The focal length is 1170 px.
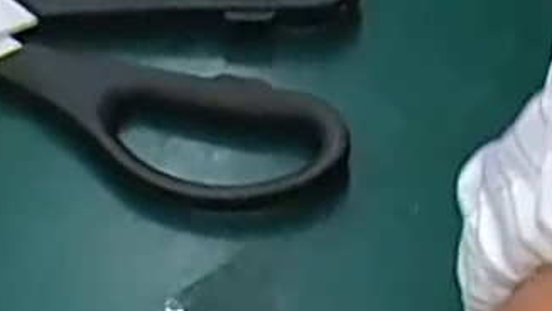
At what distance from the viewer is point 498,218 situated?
19.8 centimetres

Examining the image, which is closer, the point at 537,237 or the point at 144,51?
the point at 537,237

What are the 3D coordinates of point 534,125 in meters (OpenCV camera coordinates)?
(0.041, -0.005, 0.192)

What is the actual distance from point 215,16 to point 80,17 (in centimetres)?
3.8

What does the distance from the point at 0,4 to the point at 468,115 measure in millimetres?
133

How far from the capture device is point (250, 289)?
28.7cm

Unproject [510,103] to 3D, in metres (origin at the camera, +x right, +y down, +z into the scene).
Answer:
(0.064, -0.014, 0.326)

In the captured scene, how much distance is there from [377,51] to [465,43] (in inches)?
0.94

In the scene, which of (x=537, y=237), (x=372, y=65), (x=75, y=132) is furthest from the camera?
(x=372, y=65)

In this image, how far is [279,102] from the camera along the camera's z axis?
30.3cm

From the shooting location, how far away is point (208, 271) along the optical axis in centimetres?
29.0

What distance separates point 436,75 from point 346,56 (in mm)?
25

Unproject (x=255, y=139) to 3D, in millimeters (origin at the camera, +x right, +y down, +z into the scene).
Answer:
(-5, -4, 310)

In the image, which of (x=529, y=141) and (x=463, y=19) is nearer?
(x=529, y=141)

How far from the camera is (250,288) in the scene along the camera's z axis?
28.7 centimetres

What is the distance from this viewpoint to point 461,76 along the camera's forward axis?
1.080 ft

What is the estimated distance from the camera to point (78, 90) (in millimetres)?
300

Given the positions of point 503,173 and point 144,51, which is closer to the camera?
point 503,173

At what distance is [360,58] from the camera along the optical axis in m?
0.33

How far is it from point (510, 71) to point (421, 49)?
0.03m

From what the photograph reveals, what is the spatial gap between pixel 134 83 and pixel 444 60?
88 mm

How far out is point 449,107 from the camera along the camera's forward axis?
0.33 m

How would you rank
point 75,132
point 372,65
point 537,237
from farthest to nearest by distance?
point 372,65, point 75,132, point 537,237
